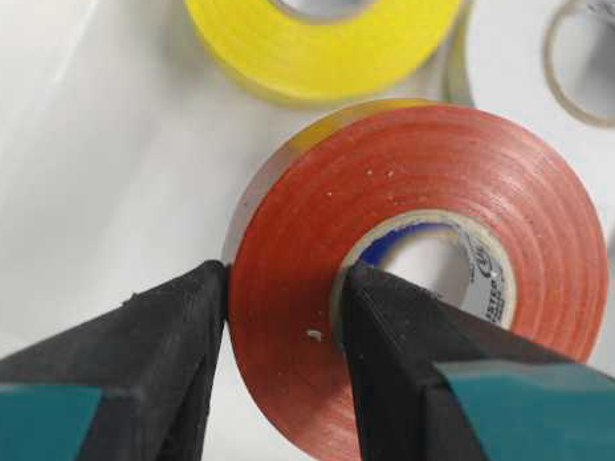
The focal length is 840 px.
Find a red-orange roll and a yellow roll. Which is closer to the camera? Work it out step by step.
Red-orange roll: at (395, 166), depth ≈ 14.5 cm
Yellow roll: at (296, 58), depth ≈ 21.4 cm
Compare the depths: 14.5 < 21.4
Answer: red-orange roll
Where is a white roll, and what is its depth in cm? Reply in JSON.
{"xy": [573, 47], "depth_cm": 23.3}
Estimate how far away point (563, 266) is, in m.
0.150
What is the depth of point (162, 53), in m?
0.234
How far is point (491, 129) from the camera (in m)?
0.145
